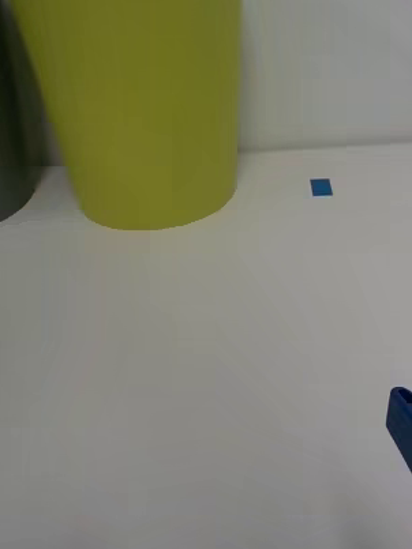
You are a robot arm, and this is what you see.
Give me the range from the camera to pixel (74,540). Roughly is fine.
approx. 25 cm
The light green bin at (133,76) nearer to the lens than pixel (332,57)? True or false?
true
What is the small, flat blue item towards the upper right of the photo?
It is a plain blue square that resembles a marker or a piece of tape.
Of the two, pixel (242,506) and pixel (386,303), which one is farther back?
pixel (386,303)
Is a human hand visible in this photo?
No, no human hand is visible in the photo.
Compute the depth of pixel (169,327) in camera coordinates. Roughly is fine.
approx. 37 cm
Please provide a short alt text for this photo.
A yellow-green container stands on a white surface beside a darker object, with a small blue square nearby.
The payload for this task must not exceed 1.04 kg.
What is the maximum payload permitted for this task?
1.04 kg
